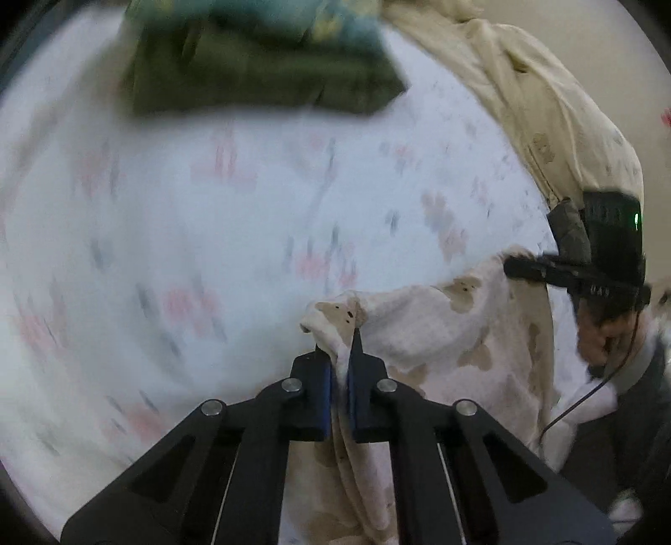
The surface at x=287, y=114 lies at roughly 204 mm from the camera.
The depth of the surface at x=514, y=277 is 222 mm.
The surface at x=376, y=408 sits 71 mm from the camera.
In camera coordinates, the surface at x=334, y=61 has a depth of 206 mm.
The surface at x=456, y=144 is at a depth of 353 mm.
